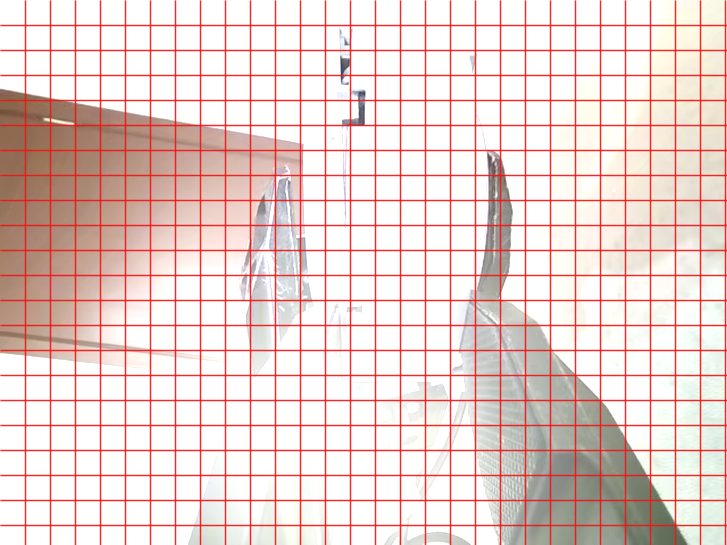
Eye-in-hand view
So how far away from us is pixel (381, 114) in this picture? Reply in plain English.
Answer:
About 3.5 inches from the camera.
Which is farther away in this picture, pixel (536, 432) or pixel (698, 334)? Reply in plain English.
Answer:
Pixel (698, 334), I'd say.
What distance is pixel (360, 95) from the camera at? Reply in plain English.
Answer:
The depth is 3.6 inches.
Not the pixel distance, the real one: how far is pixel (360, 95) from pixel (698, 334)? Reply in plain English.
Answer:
Estimated: 4.1 inches.
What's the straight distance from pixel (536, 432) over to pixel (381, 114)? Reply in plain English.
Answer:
It's about 2.5 inches.
